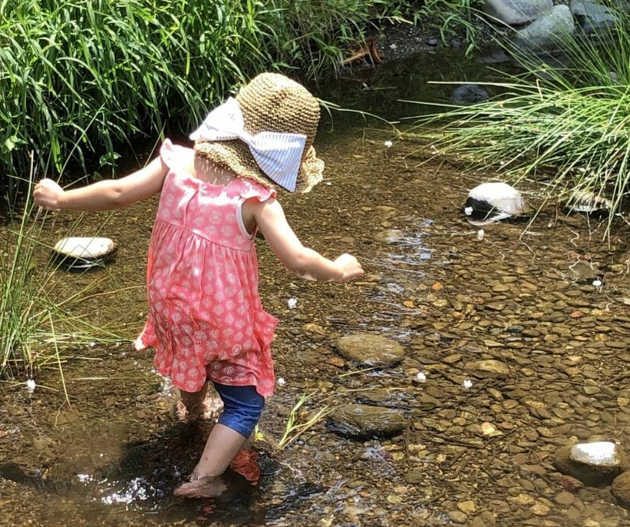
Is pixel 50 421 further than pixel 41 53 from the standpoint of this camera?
No

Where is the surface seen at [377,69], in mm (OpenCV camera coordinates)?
(461, -1435, 6917)

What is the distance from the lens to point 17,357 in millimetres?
3145

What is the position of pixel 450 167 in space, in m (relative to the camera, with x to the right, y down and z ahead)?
(0.75, -0.53, 5.16)

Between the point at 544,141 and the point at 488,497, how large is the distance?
267cm

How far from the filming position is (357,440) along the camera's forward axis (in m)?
2.98

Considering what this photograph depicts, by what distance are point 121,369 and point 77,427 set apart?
35 centimetres

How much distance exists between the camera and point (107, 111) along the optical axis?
456 centimetres

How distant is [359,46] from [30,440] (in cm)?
480

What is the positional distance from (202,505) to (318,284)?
1.50 metres

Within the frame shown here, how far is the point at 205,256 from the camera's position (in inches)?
101

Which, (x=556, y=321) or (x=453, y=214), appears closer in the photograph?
(x=556, y=321)

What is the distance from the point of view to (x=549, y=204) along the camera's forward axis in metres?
4.71

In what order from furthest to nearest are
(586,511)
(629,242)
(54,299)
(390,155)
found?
(390,155)
(629,242)
(54,299)
(586,511)

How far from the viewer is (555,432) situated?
3.04 m

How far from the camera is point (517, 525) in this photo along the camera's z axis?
8.59ft

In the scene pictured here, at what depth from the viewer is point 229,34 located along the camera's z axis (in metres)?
5.16

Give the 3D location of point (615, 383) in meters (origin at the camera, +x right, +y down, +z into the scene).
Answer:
(1.07, 0.43, 3.30)

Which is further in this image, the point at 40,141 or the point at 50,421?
the point at 40,141

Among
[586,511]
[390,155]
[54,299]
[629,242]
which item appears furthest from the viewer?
[390,155]

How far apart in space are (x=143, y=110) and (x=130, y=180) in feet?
8.33

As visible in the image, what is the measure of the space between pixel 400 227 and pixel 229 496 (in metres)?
2.10

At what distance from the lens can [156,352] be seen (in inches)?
116
